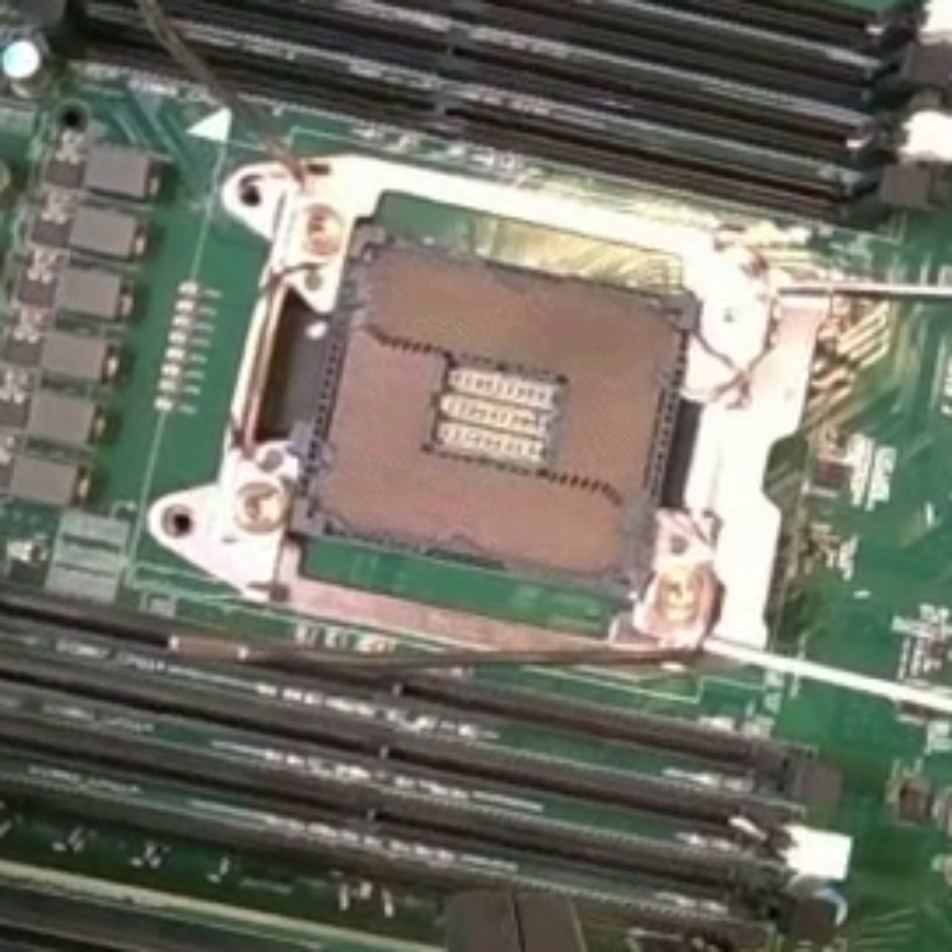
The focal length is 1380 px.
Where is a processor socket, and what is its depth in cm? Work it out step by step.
Pixel: (484, 393)
Opposite edges: (327, 378), (667, 442)
Size in pixels = √((667 - 327)² + (442 - 378)²) = 346 px
Actual size ≈ 5.8 cm
Distance from the camera = focal length × actual size / size in pixels = 1380 × 5.8 / 346 = 23.1 cm
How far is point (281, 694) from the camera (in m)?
0.23
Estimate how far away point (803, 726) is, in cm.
23.1
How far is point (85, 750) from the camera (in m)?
0.22
